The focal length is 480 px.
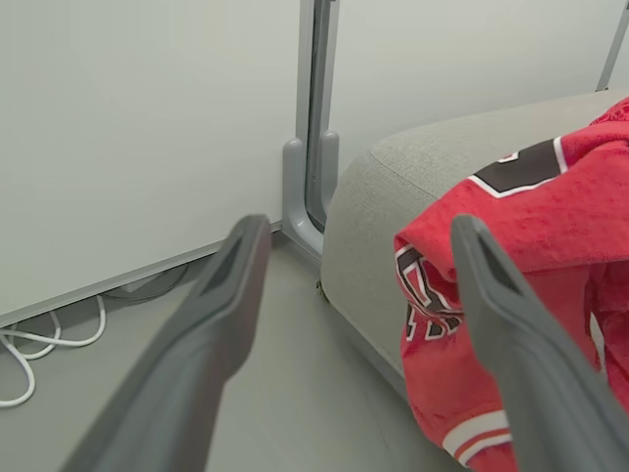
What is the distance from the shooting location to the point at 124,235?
0.735m

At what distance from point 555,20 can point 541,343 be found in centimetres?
127.6

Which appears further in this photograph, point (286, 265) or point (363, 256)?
point (286, 265)

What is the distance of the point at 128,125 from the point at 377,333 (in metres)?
0.425

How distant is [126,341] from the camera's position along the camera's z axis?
763 millimetres

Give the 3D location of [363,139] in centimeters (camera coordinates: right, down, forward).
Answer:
(9.8, -19.0, 91.8)

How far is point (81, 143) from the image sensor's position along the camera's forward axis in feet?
2.077

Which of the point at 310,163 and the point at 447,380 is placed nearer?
the point at 447,380

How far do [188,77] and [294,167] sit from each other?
25.0 centimetres

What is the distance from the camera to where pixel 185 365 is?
0.072 metres

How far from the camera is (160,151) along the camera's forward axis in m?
0.699

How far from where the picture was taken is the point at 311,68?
2.522 feet

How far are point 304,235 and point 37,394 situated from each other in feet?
1.485

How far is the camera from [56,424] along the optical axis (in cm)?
64.5

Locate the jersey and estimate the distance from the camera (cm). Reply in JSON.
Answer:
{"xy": [580, 229], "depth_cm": 17.0}

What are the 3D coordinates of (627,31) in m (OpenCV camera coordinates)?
(0.937, -0.611, 1.262)

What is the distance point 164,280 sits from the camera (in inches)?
33.94

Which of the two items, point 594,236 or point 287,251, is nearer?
point 594,236
